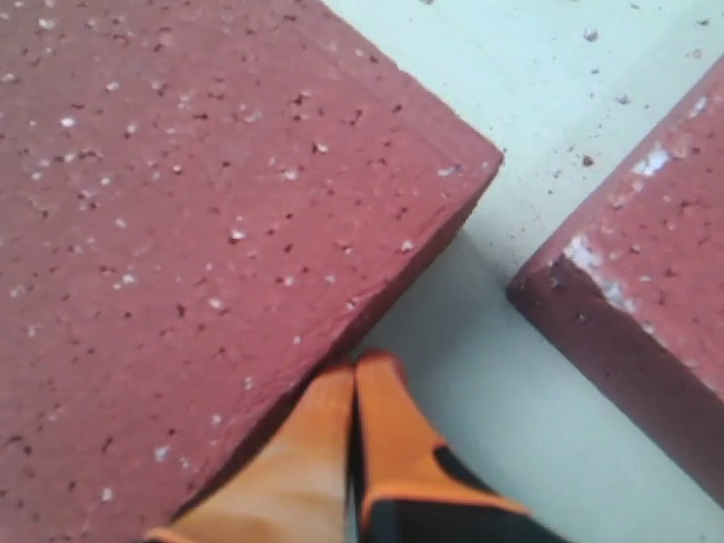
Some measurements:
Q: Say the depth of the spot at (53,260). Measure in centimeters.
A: 10.5
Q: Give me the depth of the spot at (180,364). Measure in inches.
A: 4.0
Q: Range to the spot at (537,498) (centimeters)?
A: 14.3
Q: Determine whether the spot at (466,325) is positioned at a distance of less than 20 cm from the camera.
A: yes
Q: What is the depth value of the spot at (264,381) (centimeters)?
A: 10.0
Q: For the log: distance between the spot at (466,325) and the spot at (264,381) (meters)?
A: 0.071
